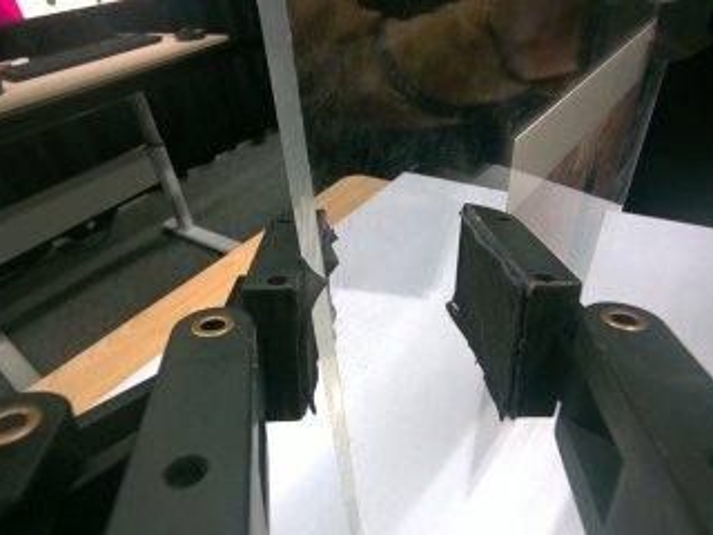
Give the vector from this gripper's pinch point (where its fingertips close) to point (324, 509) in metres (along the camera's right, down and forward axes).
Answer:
(-0.030, 0.142, 0.184)

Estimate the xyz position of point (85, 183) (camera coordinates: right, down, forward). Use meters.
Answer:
(-0.914, -0.283, 1.622)

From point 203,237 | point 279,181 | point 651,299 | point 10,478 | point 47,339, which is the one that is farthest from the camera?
point 279,181

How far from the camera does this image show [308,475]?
31.6 cm

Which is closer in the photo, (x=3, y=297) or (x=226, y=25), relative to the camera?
(x=3, y=297)

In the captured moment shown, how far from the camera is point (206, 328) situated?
0.078 m

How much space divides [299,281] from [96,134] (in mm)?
2050

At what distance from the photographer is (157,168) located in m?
1.770

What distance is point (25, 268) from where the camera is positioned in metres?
1.900

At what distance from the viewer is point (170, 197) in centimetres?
184.7

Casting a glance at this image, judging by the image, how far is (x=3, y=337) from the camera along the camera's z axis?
1.501 m

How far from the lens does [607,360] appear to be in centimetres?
6.7

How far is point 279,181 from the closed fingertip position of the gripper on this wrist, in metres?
2.334

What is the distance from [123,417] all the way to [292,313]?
31mm

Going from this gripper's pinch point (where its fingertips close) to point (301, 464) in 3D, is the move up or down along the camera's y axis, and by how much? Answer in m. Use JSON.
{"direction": "down", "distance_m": 0.126}

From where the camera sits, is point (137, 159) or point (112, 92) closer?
point (112, 92)

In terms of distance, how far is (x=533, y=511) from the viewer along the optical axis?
0.280 m

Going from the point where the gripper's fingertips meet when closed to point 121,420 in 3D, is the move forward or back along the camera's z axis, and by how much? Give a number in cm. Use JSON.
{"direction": "back", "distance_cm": 3.8}

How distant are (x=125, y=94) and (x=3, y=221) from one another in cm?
67.2

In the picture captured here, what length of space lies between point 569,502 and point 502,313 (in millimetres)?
252

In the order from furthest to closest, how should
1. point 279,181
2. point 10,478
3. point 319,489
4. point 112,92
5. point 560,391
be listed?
point 279,181 → point 112,92 → point 319,489 → point 560,391 → point 10,478

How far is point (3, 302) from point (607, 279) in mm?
2003

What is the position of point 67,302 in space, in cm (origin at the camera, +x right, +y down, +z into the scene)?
(-102.0, 12.2, 169.8)

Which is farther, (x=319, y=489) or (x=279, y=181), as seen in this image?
(x=279, y=181)

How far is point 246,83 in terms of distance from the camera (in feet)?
8.785

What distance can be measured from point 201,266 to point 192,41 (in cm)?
77.0

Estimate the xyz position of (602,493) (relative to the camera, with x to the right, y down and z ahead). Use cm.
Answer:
(3.7, 3.4, 7.1)
